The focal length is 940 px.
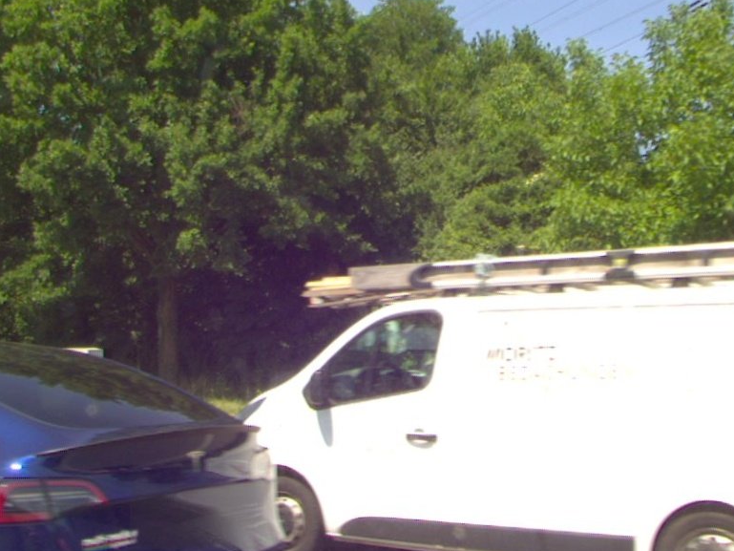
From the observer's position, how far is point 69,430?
3485 millimetres

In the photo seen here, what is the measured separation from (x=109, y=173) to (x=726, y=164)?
43.8ft

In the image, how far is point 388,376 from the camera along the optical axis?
6848 mm

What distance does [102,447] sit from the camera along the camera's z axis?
3316 mm

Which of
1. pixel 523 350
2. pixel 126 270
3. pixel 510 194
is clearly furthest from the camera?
pixel 126 270

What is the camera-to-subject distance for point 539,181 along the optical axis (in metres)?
24.4

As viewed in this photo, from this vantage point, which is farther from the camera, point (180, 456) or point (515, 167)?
point (515, 167)

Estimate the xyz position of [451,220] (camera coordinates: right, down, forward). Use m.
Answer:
(2.21, -1.37, 24.55)

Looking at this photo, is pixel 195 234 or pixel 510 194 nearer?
pixel 195 234

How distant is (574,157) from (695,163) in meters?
4.36

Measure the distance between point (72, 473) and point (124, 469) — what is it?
215mm

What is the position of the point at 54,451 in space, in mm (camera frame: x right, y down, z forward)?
(-1131, 611, 3373)

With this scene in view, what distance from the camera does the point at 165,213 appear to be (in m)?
22.7

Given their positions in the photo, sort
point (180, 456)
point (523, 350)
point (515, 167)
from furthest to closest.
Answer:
point (515, 167) > point (523, 350) > point (180, 456)

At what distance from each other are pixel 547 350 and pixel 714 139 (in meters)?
11.4

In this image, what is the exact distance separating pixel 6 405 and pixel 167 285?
22424 mm

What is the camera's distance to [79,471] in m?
3.35

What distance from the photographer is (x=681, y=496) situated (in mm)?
5256

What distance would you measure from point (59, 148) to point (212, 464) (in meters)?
18.3

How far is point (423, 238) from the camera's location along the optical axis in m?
25.3

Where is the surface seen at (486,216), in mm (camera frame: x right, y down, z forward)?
(3055, -1438, 24126)

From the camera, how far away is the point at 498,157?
83.3 ft

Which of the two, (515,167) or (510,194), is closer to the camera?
(510,194)
